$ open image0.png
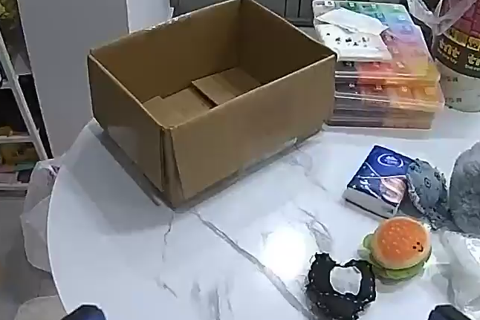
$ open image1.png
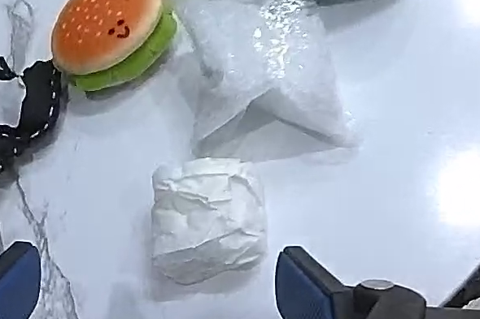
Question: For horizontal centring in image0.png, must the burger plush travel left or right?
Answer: left

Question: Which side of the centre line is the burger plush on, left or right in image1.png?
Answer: left

